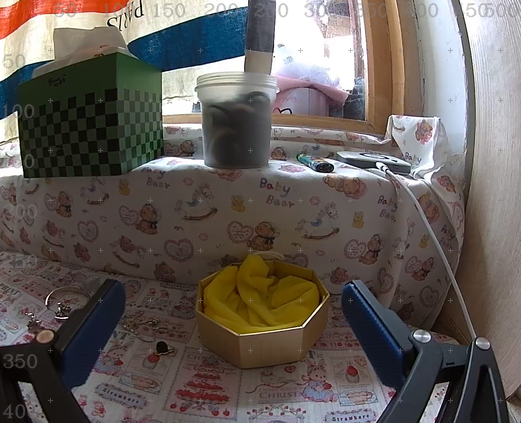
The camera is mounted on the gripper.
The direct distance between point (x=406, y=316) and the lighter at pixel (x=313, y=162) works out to 26.3 cm.
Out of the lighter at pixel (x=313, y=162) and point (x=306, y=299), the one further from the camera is the lighter at pixel (x=313, y=162).
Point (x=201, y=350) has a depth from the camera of 19.8 cm.
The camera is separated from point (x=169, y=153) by 35.1 cm.
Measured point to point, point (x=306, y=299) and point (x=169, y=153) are 27.3 cm apart.
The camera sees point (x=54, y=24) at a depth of 19.9 cm.
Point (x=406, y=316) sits 30.9 cm from the camera.
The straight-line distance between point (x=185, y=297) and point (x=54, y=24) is 43.2 cm.
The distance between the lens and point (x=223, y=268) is 26.3 cm.
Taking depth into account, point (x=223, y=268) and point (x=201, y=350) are 9.2 cm apart.
